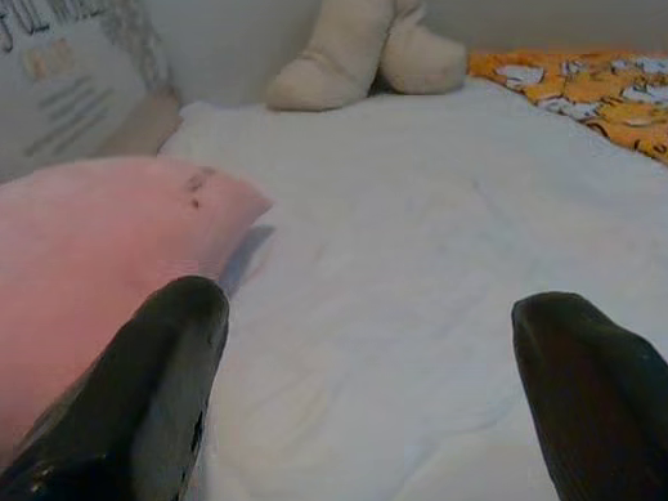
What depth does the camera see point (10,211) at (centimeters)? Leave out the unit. 37.9
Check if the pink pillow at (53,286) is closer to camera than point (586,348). No
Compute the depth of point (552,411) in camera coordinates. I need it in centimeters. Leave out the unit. 8.7
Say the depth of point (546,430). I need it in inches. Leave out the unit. 3.6
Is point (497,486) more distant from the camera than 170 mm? Yes
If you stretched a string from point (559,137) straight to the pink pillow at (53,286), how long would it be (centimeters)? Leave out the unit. 79.7
